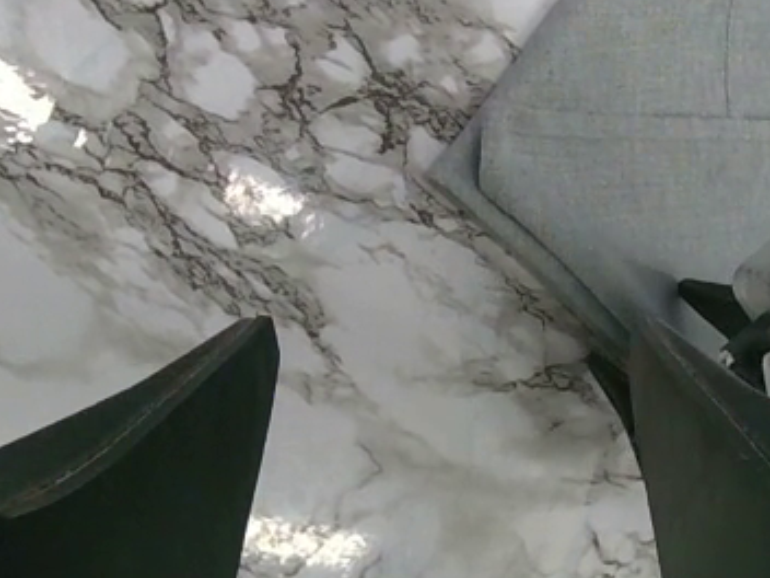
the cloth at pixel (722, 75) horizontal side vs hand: right
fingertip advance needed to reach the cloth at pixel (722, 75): 234 mm
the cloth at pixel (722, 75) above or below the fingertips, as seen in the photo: above
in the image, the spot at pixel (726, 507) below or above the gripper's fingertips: below
